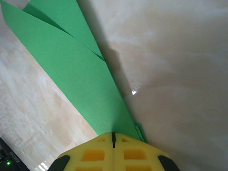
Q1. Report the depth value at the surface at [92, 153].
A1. 7.2cm.

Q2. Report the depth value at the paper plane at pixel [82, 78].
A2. 8.8cm.

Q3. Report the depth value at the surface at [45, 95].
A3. 13.3cm.

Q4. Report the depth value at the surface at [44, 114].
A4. 15.1cm.

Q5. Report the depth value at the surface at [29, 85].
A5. 14.8cm.

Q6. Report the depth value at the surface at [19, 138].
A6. 25.7cm.

